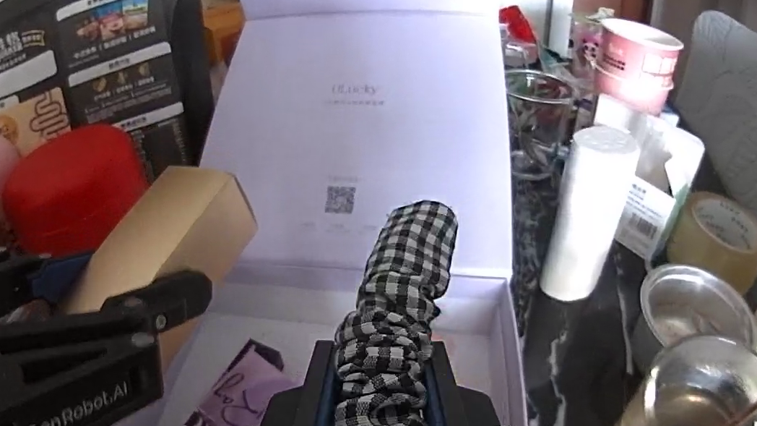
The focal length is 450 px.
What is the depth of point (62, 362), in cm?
9.0
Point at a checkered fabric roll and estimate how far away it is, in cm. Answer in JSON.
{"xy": [383, 341], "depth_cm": 10.9}
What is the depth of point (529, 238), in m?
0.384
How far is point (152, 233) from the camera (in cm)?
17.1
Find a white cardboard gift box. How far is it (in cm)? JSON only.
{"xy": [362, 100], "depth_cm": 31.2}
